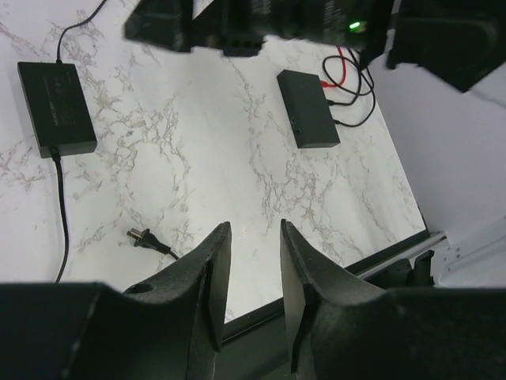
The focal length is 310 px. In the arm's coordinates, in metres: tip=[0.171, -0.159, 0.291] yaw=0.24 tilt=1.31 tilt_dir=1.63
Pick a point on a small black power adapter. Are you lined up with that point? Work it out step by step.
Small black power adapter: at (51, 85)
Spot straight below the gripper: (130, 280)
Error right in the picture ≈ -0.126 m
Error up in the picture ≈ 0.209 m
Picture right, in the arm's axes = (cos(yaw), sin(yaw)) = (cos(0.24), sin(0.24)) = (0.971, 0.238)
Picture up, in the arm's axes = (-sin(yaw), cos(yaw)) = (-0.238, 0.971)
Move = error right × picture right + error up × picture up = -0.126 × (0.971, 0.238) + 0.209 × (-0.238, 0.971) = (-0.172, 0.173) m
Target = tip + move = (0.171, -0.159) + (-0.172, 0.173) = (-0.001, 0.014) m
Length of the move = √((-0.172)² + 0.173²) = 0.244 m
Lined up (within 0.02 m)? 0.244 ≥ 0.02, so no
